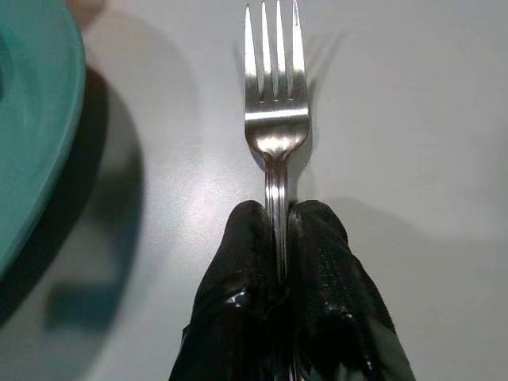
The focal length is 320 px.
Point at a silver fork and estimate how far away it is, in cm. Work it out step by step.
Position in the image: (275, 111)
Endpoints: (248, 142), (303, 140)
Apparent size = √((303 − 248)² + (142 − 140)²) = 55 px
Physical size ≈ 1.9 cm
Depth = focal length × physical size / apparent size = 320 × 1.9 / 55 = 11.1 cm
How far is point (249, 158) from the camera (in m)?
0.12
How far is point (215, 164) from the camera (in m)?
0.12
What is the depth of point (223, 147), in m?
0.12
